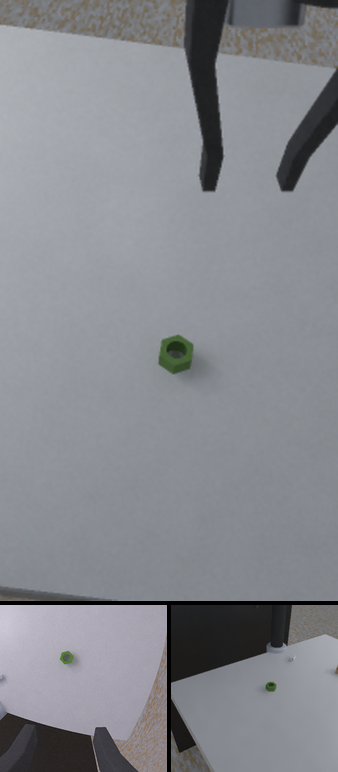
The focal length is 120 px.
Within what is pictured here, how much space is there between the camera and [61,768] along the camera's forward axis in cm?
51.8

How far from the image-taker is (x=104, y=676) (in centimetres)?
34.7

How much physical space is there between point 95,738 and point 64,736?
772mm

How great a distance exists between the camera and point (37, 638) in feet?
0.98

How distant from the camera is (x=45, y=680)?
33.5cm

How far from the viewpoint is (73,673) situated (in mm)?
336

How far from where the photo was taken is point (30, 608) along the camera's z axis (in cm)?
27.2

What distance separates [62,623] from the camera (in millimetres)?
295

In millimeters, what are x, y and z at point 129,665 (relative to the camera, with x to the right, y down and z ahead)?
(137, -68, 344)

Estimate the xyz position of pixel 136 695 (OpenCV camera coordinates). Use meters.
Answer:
(0.171, 0.022, 0.373)

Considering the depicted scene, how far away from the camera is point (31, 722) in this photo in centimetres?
79.3

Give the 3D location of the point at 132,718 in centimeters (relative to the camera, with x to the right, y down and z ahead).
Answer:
(17.2, 10.4, 39.7)

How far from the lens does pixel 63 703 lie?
0.36 metres
